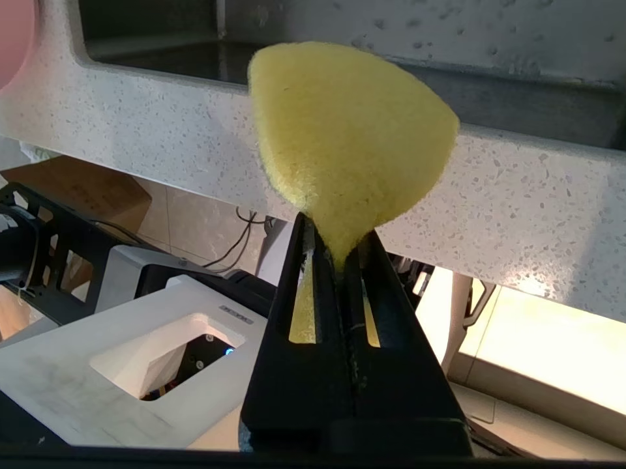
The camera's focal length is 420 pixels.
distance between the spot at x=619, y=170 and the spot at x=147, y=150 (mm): 365
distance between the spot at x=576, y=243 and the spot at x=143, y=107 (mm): 356
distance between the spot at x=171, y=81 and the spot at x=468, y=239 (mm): 271
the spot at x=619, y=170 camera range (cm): 24.6
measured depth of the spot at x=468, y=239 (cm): 29.9
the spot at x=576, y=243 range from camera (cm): 26.9
